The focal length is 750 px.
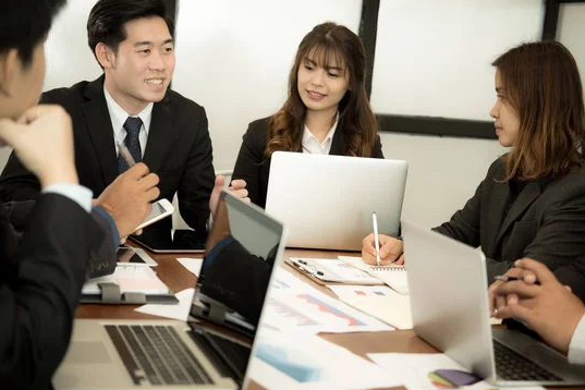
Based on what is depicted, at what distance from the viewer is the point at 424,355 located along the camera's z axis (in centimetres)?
148

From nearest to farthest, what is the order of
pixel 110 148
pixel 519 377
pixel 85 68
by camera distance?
pixel 519 377 < pixel 110 148 < pixel 85 68

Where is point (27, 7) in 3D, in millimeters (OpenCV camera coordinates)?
(-387, -275, 1091)

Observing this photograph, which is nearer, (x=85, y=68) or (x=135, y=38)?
(x=135, y=38)

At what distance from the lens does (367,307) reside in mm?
1793

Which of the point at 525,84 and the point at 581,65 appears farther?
the point at 581,65

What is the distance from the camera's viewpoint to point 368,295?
75.8 inches

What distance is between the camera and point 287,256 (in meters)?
2.32

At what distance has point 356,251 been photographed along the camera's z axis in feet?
8.29

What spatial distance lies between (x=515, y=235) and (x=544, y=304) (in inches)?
34.2

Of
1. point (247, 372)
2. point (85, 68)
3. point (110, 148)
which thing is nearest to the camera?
point (247, 372)

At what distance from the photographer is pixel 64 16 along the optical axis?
3.78 metres

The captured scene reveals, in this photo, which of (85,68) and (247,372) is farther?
(85,68)

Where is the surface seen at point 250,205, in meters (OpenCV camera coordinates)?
(-0.07, 0.02, 1.28)

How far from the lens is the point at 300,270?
2.13 meters

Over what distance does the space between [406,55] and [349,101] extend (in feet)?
3.88

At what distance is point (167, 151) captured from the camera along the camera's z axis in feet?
9.59

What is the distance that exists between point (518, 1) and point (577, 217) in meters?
2.67

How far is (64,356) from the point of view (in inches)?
44.9

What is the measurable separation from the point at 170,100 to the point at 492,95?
2283mm

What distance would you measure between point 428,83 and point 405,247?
9.75ft

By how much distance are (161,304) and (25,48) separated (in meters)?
0.70

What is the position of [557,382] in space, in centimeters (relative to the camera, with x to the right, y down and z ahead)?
(49, 34, 136)
